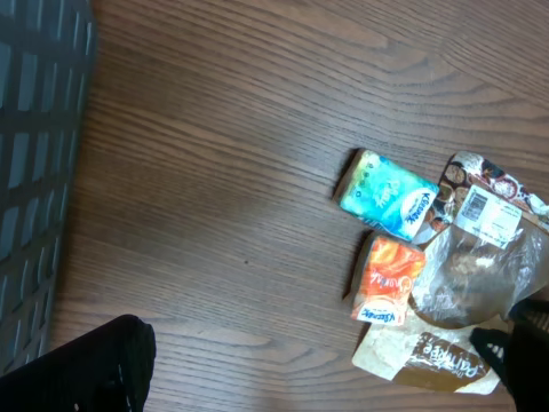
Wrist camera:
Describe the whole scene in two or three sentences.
A wood-grain tabletop is seen from above, with a dark slatted plastic basket along the left edge. On the right are two small tissue packs, one teal and one orange, beside a brown and clear plastic package with a white barcode sticker. Black gripper fingers show at the bottom left and right edges.
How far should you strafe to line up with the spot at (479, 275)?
Right 14.3 cm
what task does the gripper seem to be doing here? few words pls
Picking up or sorting small packaged items
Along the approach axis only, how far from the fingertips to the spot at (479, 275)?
21.3 cm
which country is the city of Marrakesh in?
Marrakesh is in Morocco.
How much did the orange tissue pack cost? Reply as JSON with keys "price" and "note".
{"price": null, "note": "can't tell the price from the photo"}
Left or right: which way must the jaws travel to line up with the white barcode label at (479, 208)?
Right
